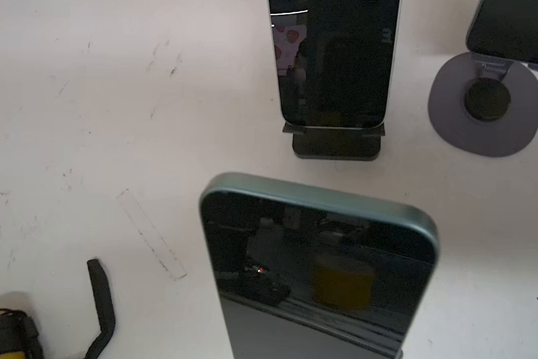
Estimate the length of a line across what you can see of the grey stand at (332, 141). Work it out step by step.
Physical size ≈ 6.9 cm
Edges: (292, 141), (380, 142)
Size in the image = √((380 − 292)² + (142 − 141)²) = 88 px
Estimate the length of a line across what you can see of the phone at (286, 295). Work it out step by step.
Physical size ≈ 6.9 cm
Edges: (216, 282), (412, 319)
Size in the image = √((412 − 216)² + (319 − 282)²) = 199 px
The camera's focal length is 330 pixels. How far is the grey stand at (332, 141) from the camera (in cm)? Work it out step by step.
Depth = focal length × physical size ÷ size in the image = 330 × 6.9 ÷ 88 = 25.9 cm
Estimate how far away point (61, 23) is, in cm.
33.5
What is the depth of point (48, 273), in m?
0.277
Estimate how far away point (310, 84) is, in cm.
20.9
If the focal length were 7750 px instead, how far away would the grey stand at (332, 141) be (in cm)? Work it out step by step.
Depth = focal length × physical size ÷ size in the image = 7750 × 6.9 ÷ 88 = 607.7 cm
